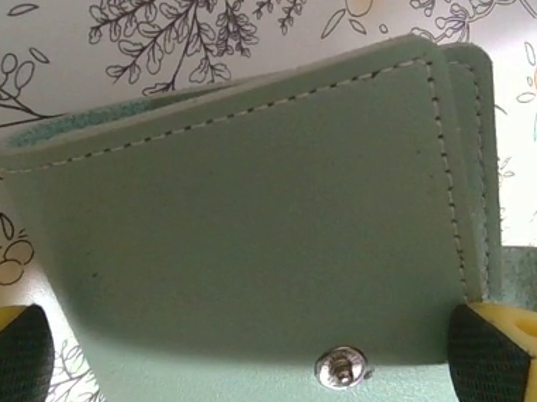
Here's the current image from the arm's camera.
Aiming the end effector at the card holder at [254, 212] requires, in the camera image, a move up.
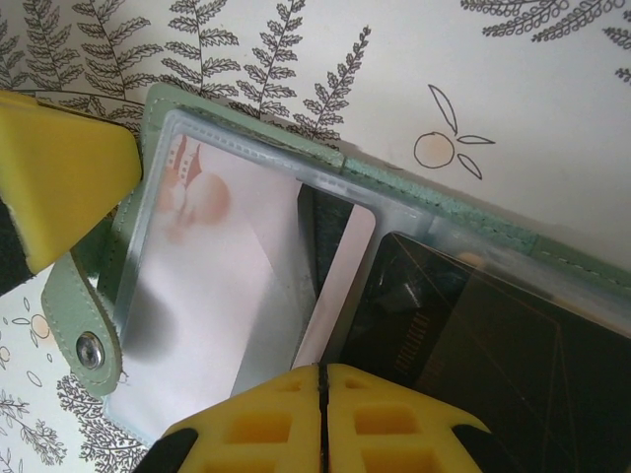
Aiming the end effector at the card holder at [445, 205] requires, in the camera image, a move up.
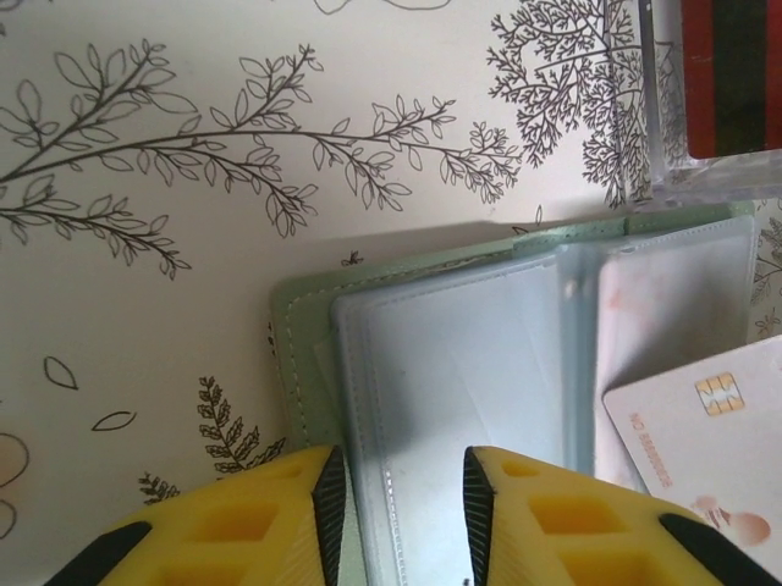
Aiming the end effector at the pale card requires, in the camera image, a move down.
